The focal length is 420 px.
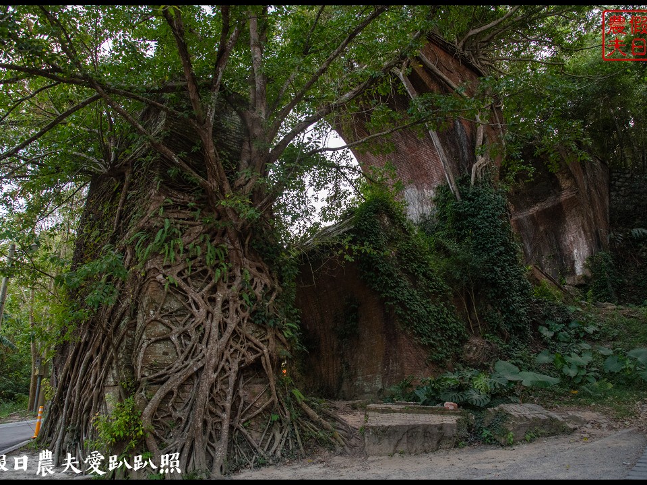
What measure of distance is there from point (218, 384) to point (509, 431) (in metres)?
3.95

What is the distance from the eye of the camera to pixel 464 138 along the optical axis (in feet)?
41.3

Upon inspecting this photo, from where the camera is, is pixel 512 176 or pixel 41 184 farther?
pixel 512 176

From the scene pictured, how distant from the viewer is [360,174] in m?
8.21

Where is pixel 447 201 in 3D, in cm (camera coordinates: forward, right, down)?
(1222, 360, -120)

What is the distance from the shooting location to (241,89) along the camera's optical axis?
25.3 ft

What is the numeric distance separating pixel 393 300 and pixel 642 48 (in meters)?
8.42

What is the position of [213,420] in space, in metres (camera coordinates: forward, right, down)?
(5.01, -1.32, 2.13)

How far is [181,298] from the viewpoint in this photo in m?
5.57

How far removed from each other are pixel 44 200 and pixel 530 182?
58.2ft

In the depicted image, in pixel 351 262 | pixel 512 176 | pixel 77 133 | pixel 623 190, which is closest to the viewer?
pixel 77 133

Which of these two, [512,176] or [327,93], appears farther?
[512,176]

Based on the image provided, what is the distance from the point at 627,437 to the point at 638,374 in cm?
276

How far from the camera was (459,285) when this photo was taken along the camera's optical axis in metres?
10.4

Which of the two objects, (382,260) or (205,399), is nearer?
(205,399)

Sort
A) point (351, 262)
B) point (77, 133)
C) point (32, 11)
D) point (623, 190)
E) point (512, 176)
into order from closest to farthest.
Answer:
1. point (32, 11)
2. point (77, 133)
3. point (351, 262)
4. point (512, 176)
5. point (623, 190)

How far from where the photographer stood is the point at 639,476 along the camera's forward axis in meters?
3.41

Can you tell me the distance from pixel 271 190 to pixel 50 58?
315cm

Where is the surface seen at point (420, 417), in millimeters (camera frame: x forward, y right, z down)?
(5934, 1372, 2474)

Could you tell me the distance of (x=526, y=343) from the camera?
32.3ft

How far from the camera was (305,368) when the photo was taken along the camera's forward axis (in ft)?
33.8

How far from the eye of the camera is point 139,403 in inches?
191

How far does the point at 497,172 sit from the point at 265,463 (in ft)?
34.5
